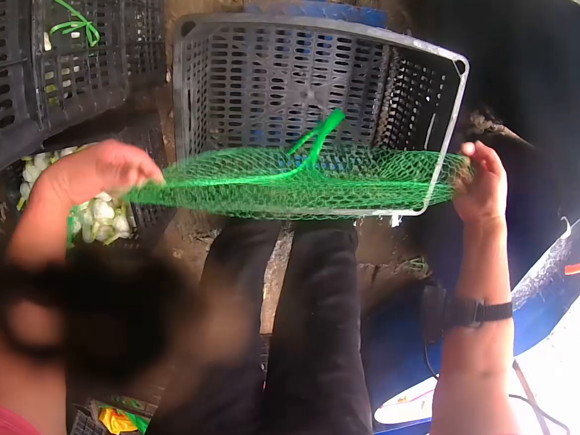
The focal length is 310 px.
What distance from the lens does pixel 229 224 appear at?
0.81 m

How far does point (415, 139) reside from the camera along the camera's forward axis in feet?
1.79

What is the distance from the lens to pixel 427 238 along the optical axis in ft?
3.17

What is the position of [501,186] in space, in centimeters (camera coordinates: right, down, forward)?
(27.7, -3.6, 32.8)

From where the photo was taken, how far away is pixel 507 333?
0.27m

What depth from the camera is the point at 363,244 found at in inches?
38.27

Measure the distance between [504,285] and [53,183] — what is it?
0.54 metres

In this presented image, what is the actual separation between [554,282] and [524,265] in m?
0.58

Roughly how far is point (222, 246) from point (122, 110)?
410mm

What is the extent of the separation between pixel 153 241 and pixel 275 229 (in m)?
0.32

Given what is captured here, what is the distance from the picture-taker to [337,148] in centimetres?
65.7

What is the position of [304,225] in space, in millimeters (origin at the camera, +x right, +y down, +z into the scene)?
(36, 22, 789)

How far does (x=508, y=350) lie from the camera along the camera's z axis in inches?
10.39

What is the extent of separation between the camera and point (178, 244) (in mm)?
884

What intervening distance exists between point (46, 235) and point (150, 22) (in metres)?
0.51

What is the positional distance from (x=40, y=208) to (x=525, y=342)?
57.47 inches

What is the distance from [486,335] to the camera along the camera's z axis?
0.909 ft

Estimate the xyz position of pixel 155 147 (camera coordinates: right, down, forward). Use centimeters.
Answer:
(-34.4, -17.4, 71.0)
